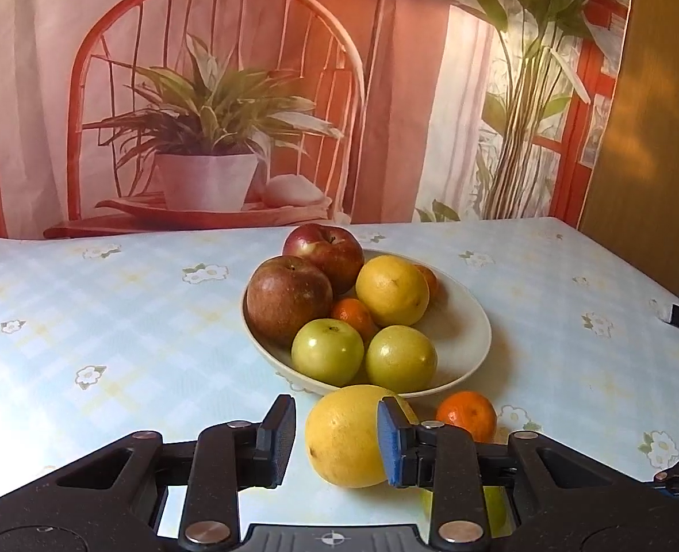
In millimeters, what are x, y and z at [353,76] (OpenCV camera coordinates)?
(19, -256, 514)

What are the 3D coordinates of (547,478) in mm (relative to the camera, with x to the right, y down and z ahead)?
(40, 38, 70)

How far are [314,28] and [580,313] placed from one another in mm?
440

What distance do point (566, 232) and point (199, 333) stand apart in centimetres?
54.5

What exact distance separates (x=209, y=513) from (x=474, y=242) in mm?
488

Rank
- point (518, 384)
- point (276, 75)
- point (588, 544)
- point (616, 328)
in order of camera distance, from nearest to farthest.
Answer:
point (588, 544)
point (518, 384)
point (616, 328)
point (276, 75)

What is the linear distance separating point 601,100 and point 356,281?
63.4cm

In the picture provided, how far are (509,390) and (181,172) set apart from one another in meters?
0.451

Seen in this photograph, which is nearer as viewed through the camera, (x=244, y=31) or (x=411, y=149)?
(x=244, y=31)

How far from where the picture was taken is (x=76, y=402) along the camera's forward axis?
0.228 m

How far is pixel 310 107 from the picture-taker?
519 millimetres

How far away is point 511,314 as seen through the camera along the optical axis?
14.65 inches

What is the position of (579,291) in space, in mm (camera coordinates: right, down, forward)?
(268, 13, 429)

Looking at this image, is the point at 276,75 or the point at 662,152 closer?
the point at 276,75

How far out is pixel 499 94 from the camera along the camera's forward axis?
58.4 cm

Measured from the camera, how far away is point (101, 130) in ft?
1.500

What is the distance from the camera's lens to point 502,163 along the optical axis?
645mm

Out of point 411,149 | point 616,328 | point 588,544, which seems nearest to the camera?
point 588,544

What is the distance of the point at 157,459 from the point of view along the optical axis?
80mm

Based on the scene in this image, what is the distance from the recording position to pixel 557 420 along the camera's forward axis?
0.851 feet

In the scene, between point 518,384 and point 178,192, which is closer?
point 518,384

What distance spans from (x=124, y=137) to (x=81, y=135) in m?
0.058

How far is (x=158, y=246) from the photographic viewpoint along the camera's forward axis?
414 mm
